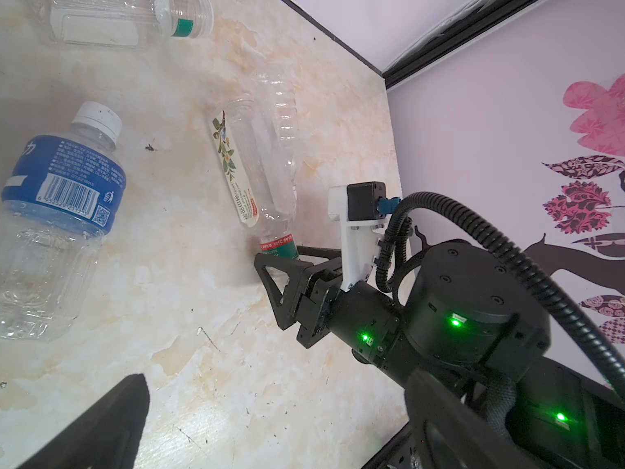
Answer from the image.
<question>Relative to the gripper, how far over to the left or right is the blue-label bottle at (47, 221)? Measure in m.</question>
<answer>left: 0.157</answer>
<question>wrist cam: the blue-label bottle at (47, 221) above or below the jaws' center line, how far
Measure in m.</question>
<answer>up: 0.009</answer>
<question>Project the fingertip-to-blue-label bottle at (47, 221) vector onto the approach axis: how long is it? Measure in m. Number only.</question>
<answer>0.115</answer>
